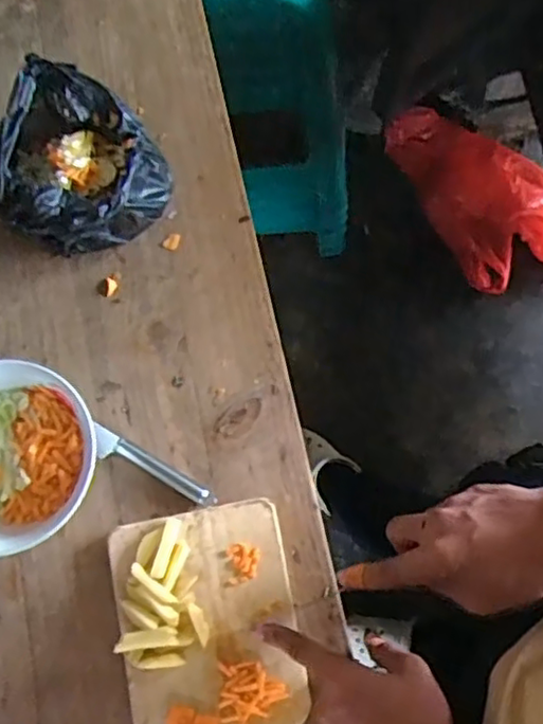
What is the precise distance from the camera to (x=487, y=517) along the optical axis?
1.512 ft

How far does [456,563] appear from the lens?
0.45 metres

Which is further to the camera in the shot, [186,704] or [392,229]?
[392,229]

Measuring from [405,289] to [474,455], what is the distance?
0.38 m

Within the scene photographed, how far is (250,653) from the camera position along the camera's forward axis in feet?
1.78

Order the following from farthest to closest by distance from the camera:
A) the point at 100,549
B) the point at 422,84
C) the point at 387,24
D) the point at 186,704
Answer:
1. the point at 422,84
2. the point at 387,24
3. the point at 100,549
4. the point at 186,704

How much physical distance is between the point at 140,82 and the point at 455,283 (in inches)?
35.36

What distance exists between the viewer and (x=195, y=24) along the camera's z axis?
764mm

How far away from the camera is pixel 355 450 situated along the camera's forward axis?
134.8cm

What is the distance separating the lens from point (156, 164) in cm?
67.8

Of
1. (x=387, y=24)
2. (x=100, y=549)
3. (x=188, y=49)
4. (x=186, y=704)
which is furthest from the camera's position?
(x=387, y=24)

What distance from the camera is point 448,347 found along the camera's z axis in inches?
57.01

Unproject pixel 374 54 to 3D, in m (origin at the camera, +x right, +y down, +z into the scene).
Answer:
(0.200, -0.591, 1.379)

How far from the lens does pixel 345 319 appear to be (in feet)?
4.76

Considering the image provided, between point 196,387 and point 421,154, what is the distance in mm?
1110

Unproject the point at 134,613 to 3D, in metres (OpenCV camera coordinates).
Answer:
(-0.111, 0.205, 0.553)

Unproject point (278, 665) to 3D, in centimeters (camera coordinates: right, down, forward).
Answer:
(0.6, 24.3, 53.6)

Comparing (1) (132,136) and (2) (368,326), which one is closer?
(1) (132,136)

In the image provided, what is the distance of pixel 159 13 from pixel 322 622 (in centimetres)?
65.6

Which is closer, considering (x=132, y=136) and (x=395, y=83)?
(x=132, y=136)

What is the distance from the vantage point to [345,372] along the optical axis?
141.5 centimetres

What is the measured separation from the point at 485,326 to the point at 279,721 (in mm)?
1093

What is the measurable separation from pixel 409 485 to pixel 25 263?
87.9cm
